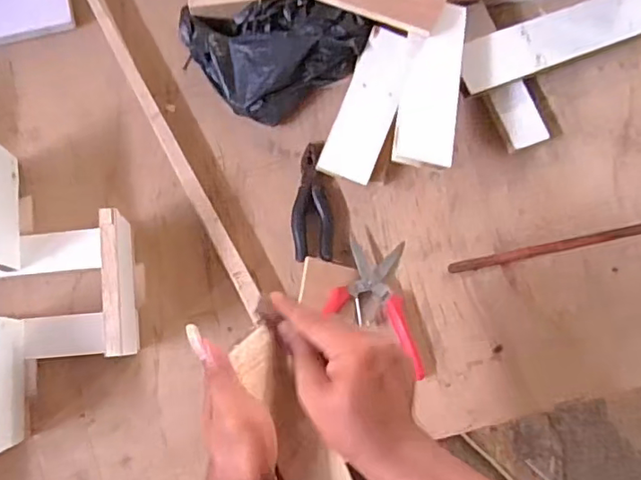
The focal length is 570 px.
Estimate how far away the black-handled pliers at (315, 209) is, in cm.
69.5
